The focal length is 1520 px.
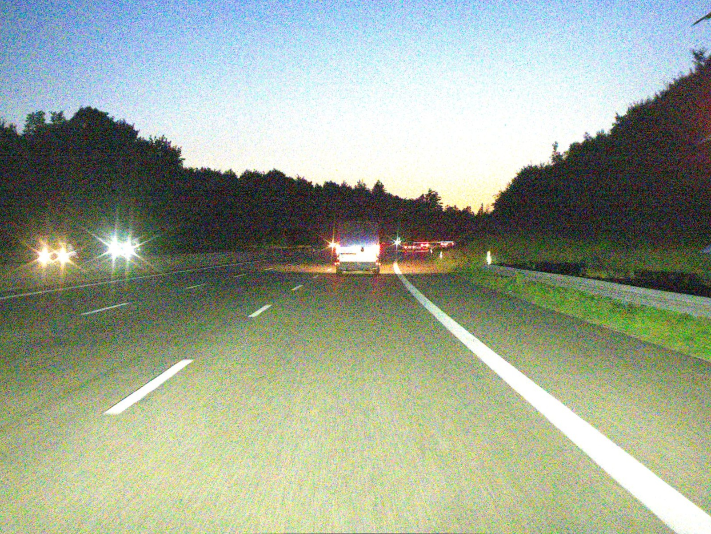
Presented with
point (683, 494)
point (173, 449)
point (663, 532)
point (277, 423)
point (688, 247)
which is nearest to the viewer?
point (663, 532)

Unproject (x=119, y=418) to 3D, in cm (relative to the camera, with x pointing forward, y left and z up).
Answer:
(1300, 202, -129)

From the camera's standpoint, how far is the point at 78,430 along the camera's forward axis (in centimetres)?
1221

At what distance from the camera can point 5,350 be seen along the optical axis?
20.8m

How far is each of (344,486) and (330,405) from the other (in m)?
4.73

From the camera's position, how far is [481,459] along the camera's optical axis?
10.9 metres

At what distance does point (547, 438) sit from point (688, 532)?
405 centimetres

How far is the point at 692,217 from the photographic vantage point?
1845 inches

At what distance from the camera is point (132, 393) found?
1522cm

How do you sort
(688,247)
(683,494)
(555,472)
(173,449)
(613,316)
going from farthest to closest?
1. (688,247)
2. (613,316)
3. (173,449)
4. (555,472)
5. (683,494)

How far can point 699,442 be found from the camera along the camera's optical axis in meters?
11.8

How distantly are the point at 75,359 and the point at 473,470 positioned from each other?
1004 cm

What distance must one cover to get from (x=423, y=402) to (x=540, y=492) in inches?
206

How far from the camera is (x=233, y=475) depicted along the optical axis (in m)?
9.99

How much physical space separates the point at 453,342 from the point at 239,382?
24.4 feet

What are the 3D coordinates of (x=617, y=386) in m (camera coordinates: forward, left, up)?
(16.47, -2.83, -1.29)

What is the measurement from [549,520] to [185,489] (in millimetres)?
2300

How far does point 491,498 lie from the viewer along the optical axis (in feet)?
30.2

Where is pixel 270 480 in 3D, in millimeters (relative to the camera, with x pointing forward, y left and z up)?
(9827, 546, -1367)

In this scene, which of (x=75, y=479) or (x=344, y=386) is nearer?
(x=75, y=479)

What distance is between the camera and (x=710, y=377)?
58.4ft

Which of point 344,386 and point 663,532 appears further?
point 344,386

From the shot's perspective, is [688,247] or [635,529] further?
[688,247]
